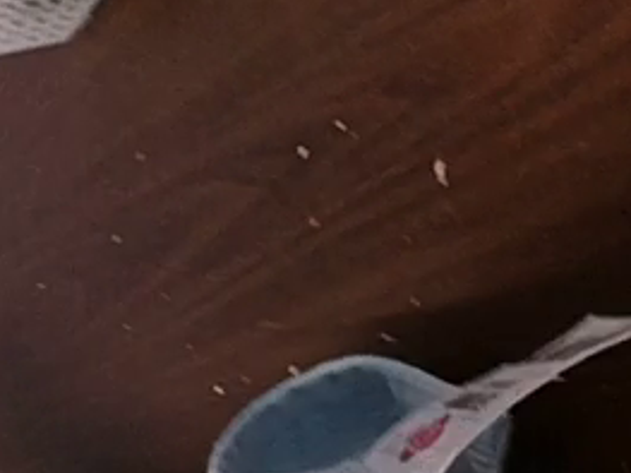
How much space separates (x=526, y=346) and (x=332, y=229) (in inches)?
3.43

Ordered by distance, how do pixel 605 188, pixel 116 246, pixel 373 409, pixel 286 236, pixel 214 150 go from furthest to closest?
pixel 116 246, pixel 214 150, pixel 286 236, pixel 373 409, pixel 605 188

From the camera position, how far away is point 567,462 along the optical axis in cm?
20.0

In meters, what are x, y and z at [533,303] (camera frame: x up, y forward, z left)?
(-0.018, 0.210, -0.058)

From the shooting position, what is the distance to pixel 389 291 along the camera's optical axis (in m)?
0.253

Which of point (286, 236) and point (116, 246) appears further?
point (116, 246)

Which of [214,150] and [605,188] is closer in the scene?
[605,188]

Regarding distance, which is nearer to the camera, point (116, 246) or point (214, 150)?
point (214, 150)

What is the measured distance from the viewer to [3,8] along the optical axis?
37.9 centimetres

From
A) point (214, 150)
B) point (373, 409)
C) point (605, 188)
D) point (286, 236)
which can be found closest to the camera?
point (605, 188)

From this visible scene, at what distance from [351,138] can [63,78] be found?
277mm

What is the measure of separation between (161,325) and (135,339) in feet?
0.101

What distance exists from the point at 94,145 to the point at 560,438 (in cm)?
31.4

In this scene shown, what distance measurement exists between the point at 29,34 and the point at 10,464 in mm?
324

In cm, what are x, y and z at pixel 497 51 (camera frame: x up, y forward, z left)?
(5.2, 22.0, -5.0)

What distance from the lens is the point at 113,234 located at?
41.3cm

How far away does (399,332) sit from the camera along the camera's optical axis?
0.250 meters

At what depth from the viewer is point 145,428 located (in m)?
0.388

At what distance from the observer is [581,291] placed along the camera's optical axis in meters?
0.198

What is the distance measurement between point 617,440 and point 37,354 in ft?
1.366

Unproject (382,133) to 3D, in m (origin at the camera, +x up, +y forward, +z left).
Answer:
(0.033, 0.256, -0.021)

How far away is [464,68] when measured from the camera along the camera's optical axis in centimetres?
23.0

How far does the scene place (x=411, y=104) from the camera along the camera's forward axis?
246 millimetres
